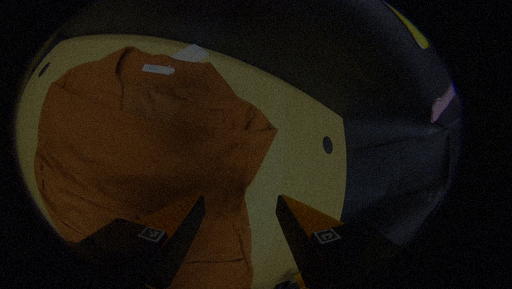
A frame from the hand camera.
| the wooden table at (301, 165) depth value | 31.7 cm |
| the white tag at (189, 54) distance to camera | 20.7 cm |
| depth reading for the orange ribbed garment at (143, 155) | 15.5 cm |
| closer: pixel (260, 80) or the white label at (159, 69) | the white label at (159, 69) |
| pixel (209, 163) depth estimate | 20.1 cm |
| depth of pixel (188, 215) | 9.8 cm |
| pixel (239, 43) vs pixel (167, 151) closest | pixel (167, 151) |
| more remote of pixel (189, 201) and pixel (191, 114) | pixel (191, 114) |
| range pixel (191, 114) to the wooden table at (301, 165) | 24.8 cm |
